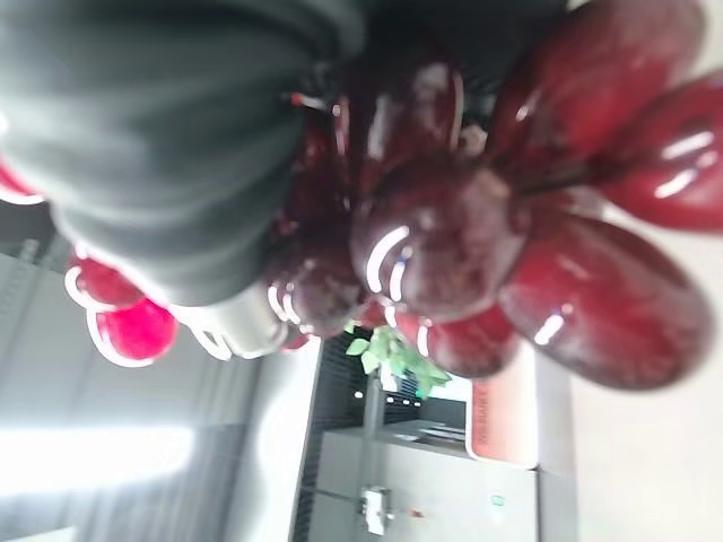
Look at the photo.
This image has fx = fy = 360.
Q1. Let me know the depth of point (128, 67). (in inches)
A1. 1.6 in

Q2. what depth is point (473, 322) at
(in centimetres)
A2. 7.6 cm

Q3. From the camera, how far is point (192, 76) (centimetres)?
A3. 4.4 cm

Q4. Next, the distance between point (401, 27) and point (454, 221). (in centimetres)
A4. 4.0 cm

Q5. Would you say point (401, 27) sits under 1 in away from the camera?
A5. No

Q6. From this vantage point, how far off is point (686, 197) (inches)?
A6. 2.1 in

